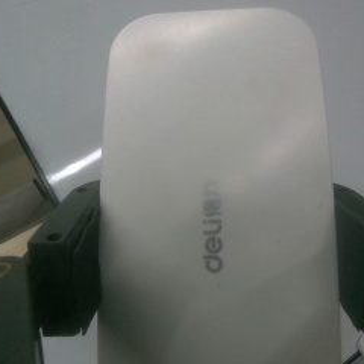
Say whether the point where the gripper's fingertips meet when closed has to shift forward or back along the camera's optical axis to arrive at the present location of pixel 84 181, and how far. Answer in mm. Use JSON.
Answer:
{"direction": "forward", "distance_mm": 69}

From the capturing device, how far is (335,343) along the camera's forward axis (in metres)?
0.082

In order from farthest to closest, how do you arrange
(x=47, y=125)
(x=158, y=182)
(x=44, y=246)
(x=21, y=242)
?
(x=21, y=242) > (x=47, y=125) > (x=158, y=182) > (x=44, y=246)

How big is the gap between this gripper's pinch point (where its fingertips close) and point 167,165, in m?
0.030

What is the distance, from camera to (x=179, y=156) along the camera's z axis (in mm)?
89

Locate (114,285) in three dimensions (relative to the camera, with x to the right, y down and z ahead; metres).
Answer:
(-0.018, 0.027, 0.086)

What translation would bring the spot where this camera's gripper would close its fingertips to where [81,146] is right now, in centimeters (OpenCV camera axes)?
(-6.5, -2.8, 7.2)

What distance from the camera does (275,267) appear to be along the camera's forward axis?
0.084 metres

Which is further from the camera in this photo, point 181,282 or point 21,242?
point 21,242

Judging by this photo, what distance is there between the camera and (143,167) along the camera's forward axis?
0.291 ft

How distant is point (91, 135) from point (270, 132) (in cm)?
12.4

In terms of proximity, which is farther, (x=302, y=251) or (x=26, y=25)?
(x=26, y=25)

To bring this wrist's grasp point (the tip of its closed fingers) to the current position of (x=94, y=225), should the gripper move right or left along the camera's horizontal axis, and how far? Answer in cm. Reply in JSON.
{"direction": "left", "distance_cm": 3.0}

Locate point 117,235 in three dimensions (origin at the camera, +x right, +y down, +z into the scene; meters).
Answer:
(-0.017, 0.014, 0.087)

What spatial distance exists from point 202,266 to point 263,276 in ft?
0.051

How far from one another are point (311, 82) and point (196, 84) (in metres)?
0.032

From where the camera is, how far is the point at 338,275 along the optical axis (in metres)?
0.085

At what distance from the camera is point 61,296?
0.070m

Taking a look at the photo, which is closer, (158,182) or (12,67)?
(158,182)

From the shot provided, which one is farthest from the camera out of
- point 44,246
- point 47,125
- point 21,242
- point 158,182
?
point 21,242

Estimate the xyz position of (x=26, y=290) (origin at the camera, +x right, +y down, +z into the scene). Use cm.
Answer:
(-2.9, 2.0, 6.0)

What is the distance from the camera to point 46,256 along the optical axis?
0.222 feet

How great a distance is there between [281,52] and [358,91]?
0.544 ft

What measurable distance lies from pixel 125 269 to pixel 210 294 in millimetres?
23

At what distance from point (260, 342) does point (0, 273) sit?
0.062 metres

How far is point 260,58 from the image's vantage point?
0.094 m

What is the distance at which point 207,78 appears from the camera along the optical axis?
0.093 meters
